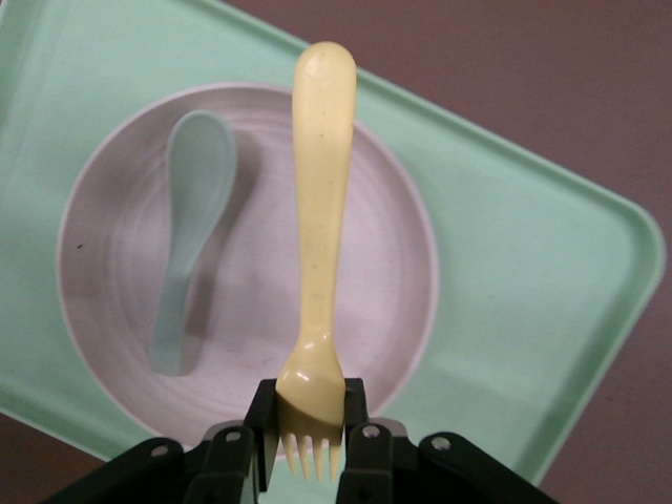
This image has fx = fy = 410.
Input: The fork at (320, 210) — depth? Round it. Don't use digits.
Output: thirteen centimetres
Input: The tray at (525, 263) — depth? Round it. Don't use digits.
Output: twenty-two centimetres
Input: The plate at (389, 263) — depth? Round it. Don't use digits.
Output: twenty-three centimetres
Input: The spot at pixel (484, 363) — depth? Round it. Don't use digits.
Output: twenty-three centimetres
